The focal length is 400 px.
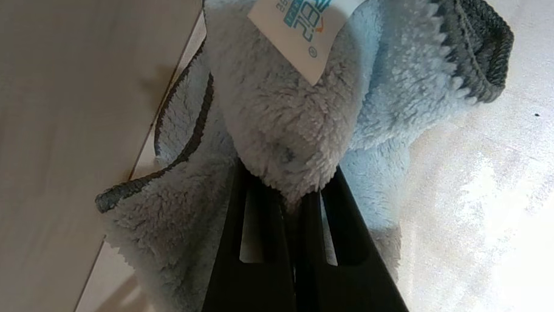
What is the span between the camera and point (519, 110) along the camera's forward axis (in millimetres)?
158

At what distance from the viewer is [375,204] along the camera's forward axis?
12.8cm

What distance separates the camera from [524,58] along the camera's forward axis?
0.516 feet

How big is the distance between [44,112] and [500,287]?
181 mm

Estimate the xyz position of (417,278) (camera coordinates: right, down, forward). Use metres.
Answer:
(0.058, 0.050, 0.166)

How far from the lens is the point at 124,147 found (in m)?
0.182

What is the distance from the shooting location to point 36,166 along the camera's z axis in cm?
13.3

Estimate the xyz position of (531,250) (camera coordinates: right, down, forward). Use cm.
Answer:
(9.8, 3.6, 15.8)

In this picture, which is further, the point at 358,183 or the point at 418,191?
the point at 418,191

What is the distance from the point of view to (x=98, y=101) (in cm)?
15.0

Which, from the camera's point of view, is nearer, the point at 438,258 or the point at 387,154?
the point at 387,154

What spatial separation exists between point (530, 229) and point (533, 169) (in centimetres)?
2.3

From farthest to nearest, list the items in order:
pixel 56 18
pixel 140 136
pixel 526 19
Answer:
pixel 140 136
pixel 526 19
pixel 56 18

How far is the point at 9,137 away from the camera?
0.116 meters

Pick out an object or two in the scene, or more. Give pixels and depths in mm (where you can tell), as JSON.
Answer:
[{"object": "cloth", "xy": [286, 118]}, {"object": "counter", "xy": [528, 179], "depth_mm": 158}]

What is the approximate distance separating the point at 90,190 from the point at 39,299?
54 millimetres

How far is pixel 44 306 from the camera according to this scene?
17.3 cm

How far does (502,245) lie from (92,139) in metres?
0.168
